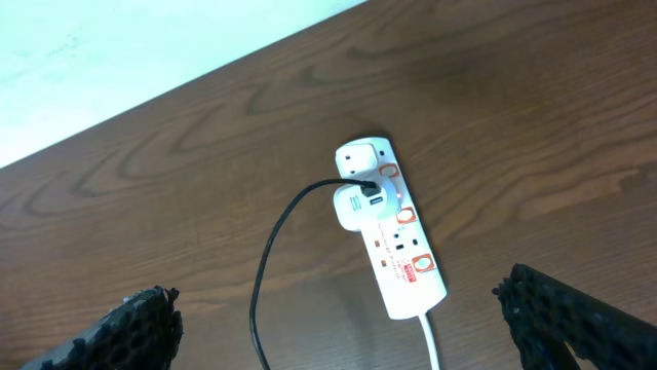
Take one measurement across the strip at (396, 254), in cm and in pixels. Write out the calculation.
True span ~ 6.7 cm
Edges: (371, 264), (428, 242)
Span in pixels = sqrt((428 - 371)**2 + (264 - 242)**2) = 61 px
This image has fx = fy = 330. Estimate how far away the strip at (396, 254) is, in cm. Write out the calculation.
Depth = focal length * true span / span in pixels = 330 * 6.7 / 61 = 36.2 cm
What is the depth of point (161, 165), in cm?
51.0
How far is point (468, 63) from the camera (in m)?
0.412
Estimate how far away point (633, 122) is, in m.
0.347
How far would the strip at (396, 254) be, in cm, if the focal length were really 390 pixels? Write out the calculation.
Depth = focal length * true span / span in pixels = 390 * 6.7 / 61 = 42.8 cm
